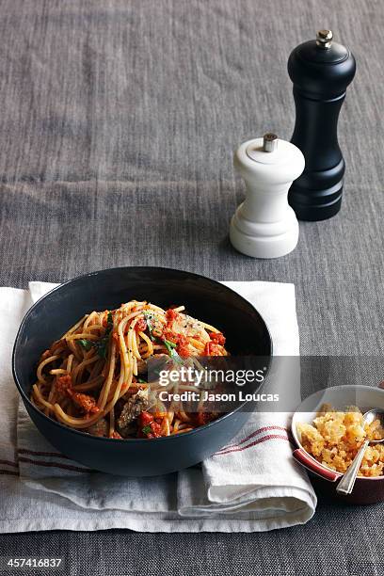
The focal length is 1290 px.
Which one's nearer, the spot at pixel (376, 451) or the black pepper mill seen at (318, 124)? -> The spot at pixel (376, 451) sits closer.
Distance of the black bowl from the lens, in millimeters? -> The depth is 1087 millimetres.
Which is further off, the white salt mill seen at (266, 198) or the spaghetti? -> Probably the white salt mill.
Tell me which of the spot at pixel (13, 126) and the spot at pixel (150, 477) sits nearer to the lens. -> the spot at pixel (150, 477)
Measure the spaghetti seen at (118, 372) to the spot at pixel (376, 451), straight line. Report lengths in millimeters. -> Around 204 millimetres.
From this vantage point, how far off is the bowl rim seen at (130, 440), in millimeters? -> Depth: 913 millimetres.
